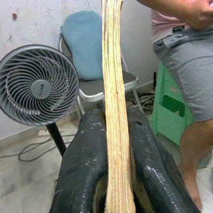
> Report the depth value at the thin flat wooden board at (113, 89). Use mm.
About 81 mm.
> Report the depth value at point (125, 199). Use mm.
About 61 mm.
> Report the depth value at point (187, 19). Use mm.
About 649 mm.
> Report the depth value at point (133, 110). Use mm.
About 86 mm.
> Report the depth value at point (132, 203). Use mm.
About 61 mm.
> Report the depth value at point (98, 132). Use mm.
About 68 mm.
